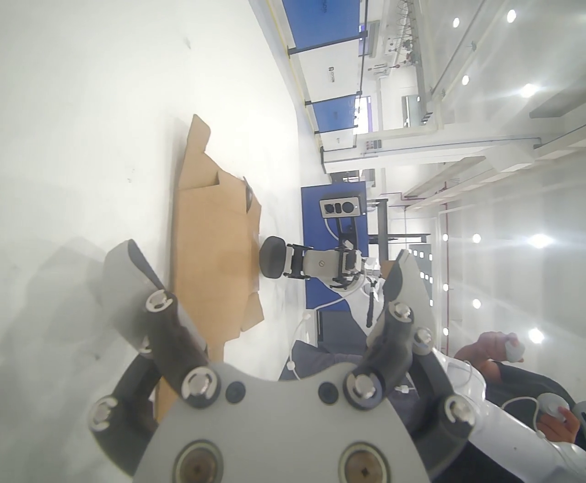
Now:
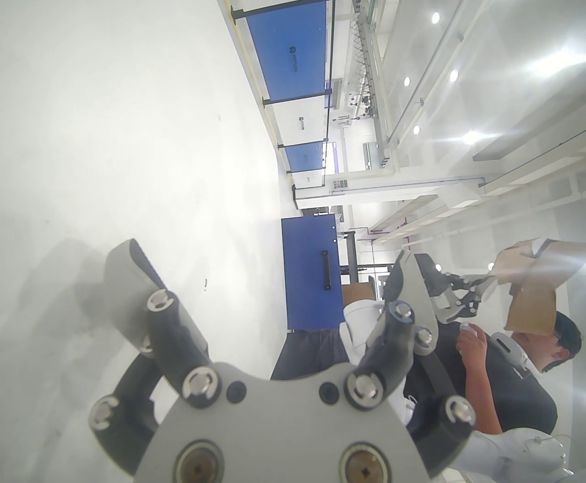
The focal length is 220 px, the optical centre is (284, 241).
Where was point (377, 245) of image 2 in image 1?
[410, 212]
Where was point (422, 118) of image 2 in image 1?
[473, 65]
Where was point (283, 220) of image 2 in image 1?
[303, 189]
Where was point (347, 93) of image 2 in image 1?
[385, 37]
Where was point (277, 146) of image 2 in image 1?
[304, 103]
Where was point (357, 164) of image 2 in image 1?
[394, 121]
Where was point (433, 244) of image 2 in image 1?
[475, 212]
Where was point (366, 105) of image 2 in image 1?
[407, 50]
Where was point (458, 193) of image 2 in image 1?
[509, 155]
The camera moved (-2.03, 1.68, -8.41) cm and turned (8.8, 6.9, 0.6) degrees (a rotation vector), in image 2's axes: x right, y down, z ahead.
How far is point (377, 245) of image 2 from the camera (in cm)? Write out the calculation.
In image 1: (410, 212)
Lens distortion: small
With the camera's turn undone = (410, 212) rotated by (-8.8, -6.9, -0.6) degrees = (376, 246)
Shift in x = 376 - 377 = -1 px, too small to triangulate
Depth ~ 746.3 cm
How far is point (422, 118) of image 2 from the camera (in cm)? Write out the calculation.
In image 1: (473, 65)
Lens distortion: too large to triangulate
Depth ~ 496.1 cm
